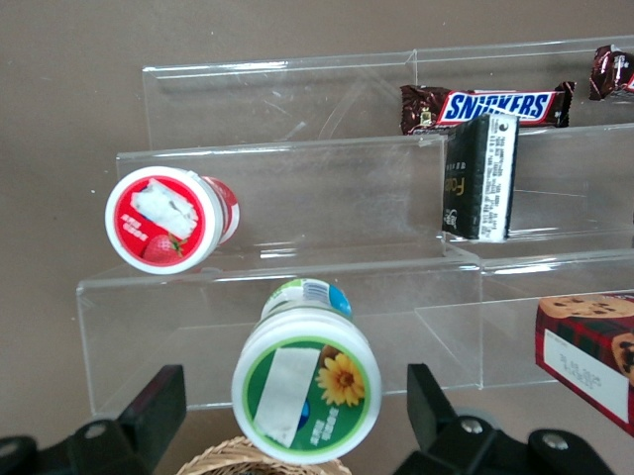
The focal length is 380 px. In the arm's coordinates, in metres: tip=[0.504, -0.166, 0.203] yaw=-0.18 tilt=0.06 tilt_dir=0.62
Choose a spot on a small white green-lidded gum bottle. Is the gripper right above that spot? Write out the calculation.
Small white green-lidded gum bottle: pixel (306, 395)
Spot straight below the gripper: (297, 369)
Error right in the image ≈ 0.004 m
Error up in the image ≈ 0.000 m
Image right, in the arm's axes = (cos(yaw), sin(yaw)) = (cos(-0.18), sin(-0.18)) = (0.984, -0.179)
Image up, in the arm's axes = (-sin(yaw), cos(yaw)) = (0.179, 0.984)
Move = error right · image right + error up · image up = 0.004 · (0.984, -0.179) + 0.000 · (0.179, 0.984) = (0.004, -0.001) m
Target = tip + move = (0.504, -0.166) + (0.004, -0.001) = (0.508, -0.167) m
Distance to move = √(0.004² + (-0.001)²) = 0.004 m
Lined up (within 0.02 m)? 0.004 < 0.02, so yes
